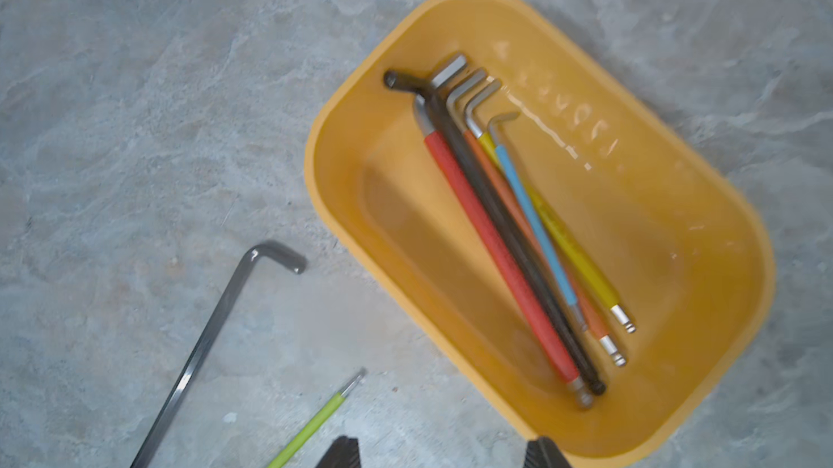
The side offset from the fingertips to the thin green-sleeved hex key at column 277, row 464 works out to 12 cm to the left.
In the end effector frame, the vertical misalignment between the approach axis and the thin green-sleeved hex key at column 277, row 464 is 16 cm down.
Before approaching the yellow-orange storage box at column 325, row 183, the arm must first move 7 cm to the left and 1 cm up.
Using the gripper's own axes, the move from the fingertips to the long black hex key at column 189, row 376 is 19 cm to the left, 12 cm down and 14 cm forward.
